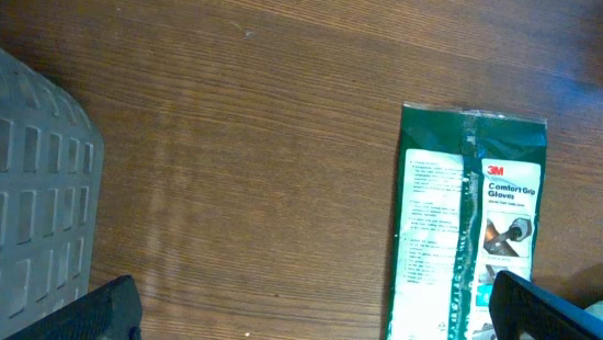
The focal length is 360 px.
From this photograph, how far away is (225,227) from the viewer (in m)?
0.32

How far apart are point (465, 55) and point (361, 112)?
0.386 feet

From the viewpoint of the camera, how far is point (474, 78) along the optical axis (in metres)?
0.33

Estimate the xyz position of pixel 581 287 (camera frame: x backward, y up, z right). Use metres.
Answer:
(-0.331, -0.115, 0.272)

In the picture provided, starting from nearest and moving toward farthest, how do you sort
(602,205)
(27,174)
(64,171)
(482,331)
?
1. (27,174)
2. (64,171)
3. (482,331)
4. (602,205)

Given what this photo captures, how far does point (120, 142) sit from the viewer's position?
31.5cm

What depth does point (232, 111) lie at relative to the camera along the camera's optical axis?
32.1cm

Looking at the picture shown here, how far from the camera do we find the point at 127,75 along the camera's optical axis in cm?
31.7

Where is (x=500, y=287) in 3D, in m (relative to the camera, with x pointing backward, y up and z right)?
(-0.089, -0.030, 0.051)

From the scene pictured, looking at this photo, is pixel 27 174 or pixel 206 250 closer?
pixel 27 174

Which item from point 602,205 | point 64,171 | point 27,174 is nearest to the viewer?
point 27,174

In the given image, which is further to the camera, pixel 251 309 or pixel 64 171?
pixel 251 309

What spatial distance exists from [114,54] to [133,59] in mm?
17

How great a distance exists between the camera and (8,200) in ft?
0.62

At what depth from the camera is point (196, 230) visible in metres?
0.32

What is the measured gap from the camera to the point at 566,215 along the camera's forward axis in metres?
0.33

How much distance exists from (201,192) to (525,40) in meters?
0.34

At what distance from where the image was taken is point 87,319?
7.6 cm

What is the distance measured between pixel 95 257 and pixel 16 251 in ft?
0.38

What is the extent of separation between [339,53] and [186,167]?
0.564 ft

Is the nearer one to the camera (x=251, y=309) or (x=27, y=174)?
(x=27, y=174)

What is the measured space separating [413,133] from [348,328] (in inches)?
7.37

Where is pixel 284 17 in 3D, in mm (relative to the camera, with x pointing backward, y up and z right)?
(-326, 140, -15)
